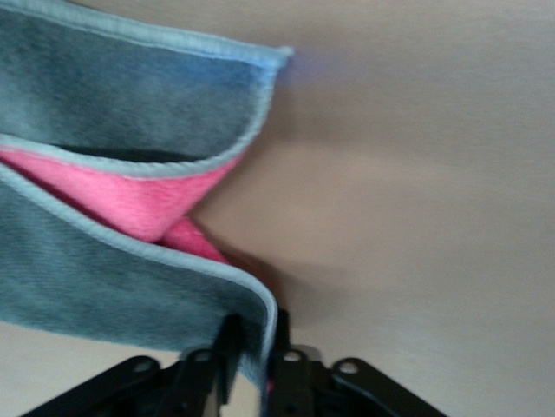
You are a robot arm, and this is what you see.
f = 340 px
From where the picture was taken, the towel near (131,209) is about 105 millimetres away.
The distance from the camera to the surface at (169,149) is 110 millimetres.
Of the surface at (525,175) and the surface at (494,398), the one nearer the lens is the surface at (525,175).
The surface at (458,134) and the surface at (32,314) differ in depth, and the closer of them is the surface at (458,134).
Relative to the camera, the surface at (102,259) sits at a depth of 123 millimetres.
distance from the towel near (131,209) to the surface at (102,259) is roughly 31 millimetres
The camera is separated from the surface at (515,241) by 125 millimetres.
